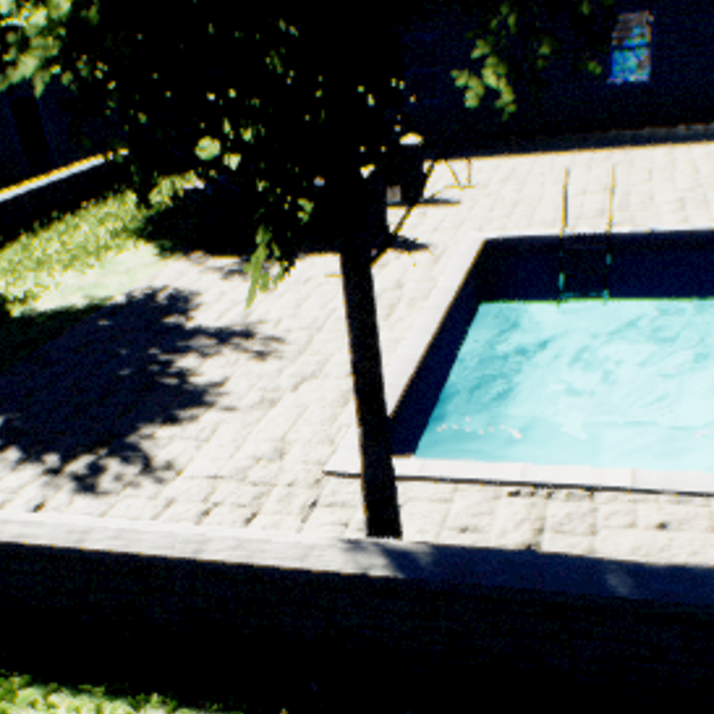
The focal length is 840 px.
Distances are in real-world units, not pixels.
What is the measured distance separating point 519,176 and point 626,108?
5.33m

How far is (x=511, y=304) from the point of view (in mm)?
14378

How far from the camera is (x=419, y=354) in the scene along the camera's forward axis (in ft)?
31.5

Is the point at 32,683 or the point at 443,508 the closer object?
the point at 32,683

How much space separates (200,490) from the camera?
7.18m

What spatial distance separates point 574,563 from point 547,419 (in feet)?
30.8

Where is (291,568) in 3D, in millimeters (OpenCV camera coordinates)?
(-375, 1220, 4654)

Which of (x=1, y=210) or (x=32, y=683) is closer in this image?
(x=32, y=683)

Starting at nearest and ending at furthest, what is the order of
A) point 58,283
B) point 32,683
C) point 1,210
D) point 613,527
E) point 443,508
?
1. point 32,683
2. point 613,527
3. point 443,508
4. point 58,283
5. point 1,210

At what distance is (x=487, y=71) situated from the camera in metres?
5.00

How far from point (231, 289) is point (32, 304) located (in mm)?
3248

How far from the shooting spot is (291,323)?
441 inches

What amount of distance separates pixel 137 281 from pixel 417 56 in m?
21.7

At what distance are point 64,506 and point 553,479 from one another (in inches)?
164

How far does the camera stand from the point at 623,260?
13.7m

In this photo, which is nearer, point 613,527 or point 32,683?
point 32,683

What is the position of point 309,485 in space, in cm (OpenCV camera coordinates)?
(-41, 112, 709)

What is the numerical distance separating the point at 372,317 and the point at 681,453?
809 cm

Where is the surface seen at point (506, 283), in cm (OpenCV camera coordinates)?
(240, -108, 1428)

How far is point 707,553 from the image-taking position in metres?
5.72

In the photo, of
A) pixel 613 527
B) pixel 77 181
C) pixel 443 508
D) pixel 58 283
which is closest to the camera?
pixel 613 527

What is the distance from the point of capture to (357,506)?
6.70 m

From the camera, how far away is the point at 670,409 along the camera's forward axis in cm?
1316
